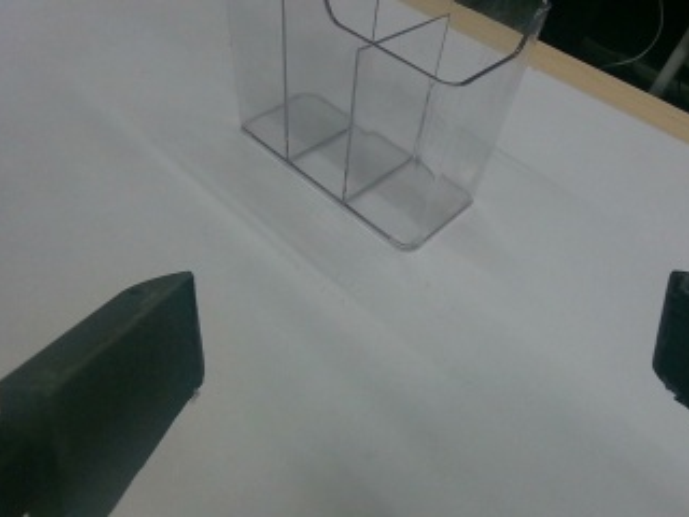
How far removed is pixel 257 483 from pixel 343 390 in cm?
4.1

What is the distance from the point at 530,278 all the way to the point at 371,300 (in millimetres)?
77

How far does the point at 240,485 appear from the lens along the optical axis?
0.149 metres

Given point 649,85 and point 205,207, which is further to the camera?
point 649,85

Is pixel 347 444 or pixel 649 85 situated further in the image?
pixel 649 85

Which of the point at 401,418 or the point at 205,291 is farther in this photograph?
the point at 205,291

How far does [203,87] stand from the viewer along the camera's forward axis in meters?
0.290

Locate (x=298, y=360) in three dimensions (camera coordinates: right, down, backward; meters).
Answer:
(-0.017, 0.038, -0.177)

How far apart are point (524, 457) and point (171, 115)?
0.802 ft

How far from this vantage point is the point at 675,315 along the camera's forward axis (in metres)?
0.078

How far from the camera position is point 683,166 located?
27.9 cm

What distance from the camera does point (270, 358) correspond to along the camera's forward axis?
17.7cm

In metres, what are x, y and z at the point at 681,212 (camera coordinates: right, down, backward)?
(0.192, -0.026, -0.251)

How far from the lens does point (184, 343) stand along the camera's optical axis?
0.085 meters

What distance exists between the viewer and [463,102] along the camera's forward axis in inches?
6.26

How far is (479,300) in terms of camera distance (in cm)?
20.1

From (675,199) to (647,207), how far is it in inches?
0.93
